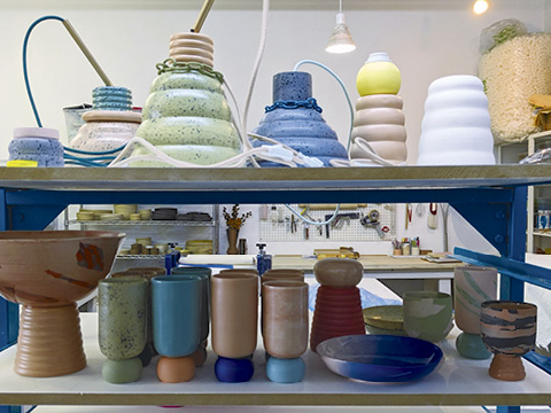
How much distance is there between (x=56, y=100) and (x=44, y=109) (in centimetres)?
14

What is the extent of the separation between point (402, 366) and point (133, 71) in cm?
414

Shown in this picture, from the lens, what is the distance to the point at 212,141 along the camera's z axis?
805 mm

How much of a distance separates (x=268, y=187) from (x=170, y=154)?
22 centimetres

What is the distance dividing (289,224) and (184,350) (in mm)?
3522

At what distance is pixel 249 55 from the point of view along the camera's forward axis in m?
4.36

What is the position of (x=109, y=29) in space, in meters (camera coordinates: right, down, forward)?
(-1.54, -1.64, 4.30)

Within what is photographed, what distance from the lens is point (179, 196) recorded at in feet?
3.48

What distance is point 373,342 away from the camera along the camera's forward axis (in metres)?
0.91

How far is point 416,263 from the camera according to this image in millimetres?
3634

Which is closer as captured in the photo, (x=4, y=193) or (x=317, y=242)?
(x=4, y=193)

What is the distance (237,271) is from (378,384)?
32 cm

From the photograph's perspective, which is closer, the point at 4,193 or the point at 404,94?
the point at 4,193

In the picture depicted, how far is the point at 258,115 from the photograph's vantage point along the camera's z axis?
4.42 metres

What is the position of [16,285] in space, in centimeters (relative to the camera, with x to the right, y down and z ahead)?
(-41, 12, 73)

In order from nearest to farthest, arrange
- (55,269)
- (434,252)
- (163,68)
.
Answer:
(55,269) < (163,68) < (434,252)

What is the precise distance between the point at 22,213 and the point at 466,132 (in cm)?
92

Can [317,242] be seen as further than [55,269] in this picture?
Yes

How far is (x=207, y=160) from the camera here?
31.1 inches

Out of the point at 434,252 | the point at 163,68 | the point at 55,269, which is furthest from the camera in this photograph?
the point at 434,252

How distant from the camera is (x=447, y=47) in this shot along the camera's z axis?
174 inches

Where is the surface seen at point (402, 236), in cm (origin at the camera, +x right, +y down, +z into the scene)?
(116, 28, 431)

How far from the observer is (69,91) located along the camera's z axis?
4.26m
